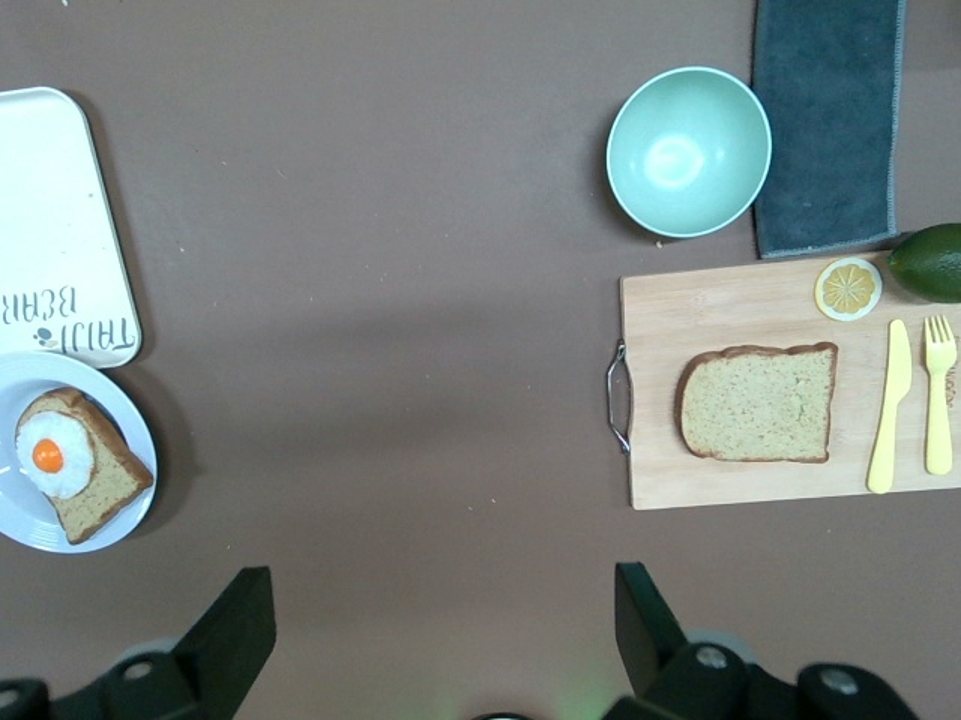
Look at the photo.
If a curtain were drawn across the photo starting from the right edge, would the avocado be hidden before the centre is?
[A] yes
[B] no

[A]

Which side of the image centre is crowded by the plate located at x=27, y=374, right or left?
[A] left
[B] right

[A]

